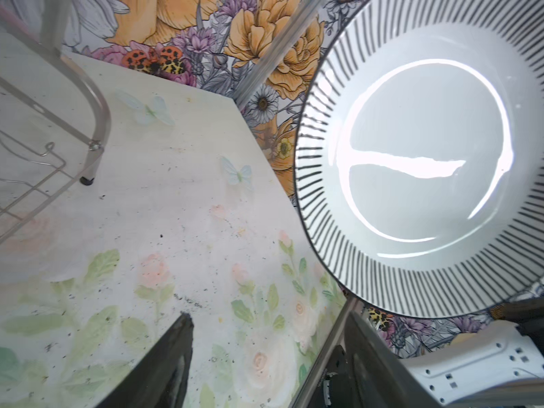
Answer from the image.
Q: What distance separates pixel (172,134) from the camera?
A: 50.1 centimeters
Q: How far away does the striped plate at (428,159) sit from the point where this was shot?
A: 16.2 centimeters
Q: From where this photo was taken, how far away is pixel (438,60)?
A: 14.3 centimeters
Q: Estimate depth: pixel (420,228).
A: 17.4 centimeters
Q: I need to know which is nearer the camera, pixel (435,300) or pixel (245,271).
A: Pixel (435,300)
